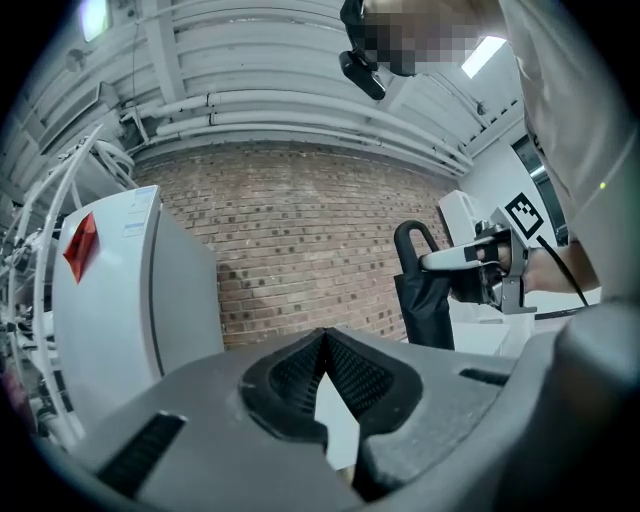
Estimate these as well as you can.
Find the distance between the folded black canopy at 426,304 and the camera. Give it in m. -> 0.181 meters or so.
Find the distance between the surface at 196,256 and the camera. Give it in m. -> 0.498 meters or so.
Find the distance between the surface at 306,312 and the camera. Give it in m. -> 0.862 meters or so.
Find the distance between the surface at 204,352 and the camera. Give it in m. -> 0.425 meters or so.
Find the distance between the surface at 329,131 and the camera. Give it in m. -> 1.114 meters or so.
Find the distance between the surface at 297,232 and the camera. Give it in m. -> 0.974 meters or so.
